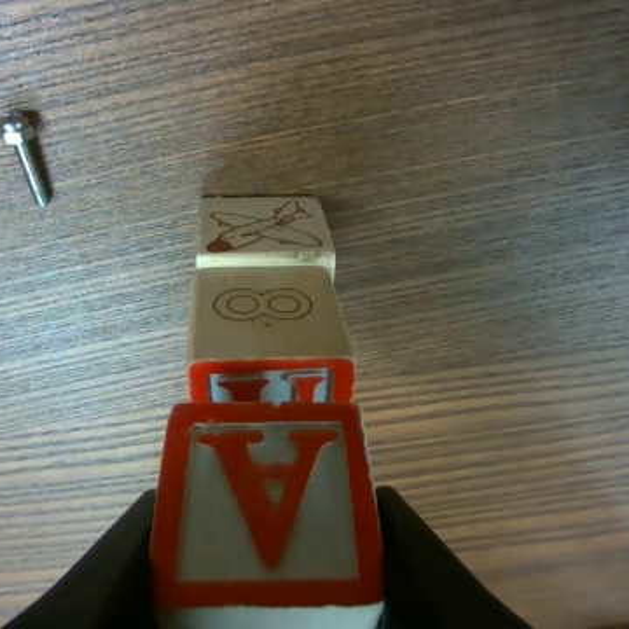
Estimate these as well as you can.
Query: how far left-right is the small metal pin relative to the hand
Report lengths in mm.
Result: Left by 57 millimeters.
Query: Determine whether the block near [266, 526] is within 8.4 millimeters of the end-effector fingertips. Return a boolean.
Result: False
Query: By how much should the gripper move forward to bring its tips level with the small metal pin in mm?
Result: 60 millimeters.
